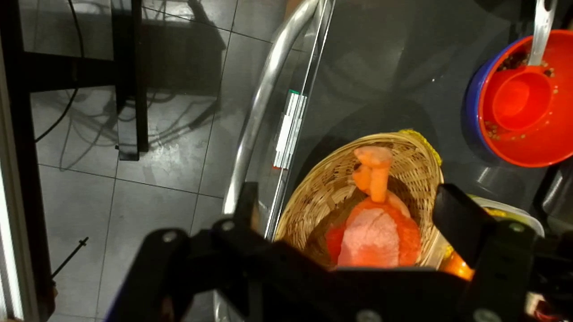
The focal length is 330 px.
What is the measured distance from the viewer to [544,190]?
43.5 centimetres

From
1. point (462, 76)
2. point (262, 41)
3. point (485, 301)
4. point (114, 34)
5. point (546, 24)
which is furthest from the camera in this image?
point (262, 41)

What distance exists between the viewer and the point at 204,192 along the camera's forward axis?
1322 mm

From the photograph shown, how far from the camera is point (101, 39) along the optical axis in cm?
109.2

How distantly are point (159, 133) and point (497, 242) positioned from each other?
1.263 meters

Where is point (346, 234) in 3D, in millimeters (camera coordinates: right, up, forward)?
(59, -73, 326)

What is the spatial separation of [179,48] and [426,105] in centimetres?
100.8

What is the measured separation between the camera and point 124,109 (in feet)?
3.635

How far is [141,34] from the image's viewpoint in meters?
1.129

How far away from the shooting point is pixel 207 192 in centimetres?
132.4

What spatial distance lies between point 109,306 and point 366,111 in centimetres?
144.1

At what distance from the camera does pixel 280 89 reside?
1.447ft

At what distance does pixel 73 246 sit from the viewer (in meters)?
1.280

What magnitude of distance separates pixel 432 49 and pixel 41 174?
1349mm

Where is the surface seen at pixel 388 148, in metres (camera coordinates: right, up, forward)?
(0.101, 0.013, 0.328)

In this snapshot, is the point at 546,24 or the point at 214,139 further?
the point at 214,139

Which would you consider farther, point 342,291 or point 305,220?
point 305,220

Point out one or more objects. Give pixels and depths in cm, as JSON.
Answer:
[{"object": "dishwasher handle", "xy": [260, 99], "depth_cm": 43.9}]
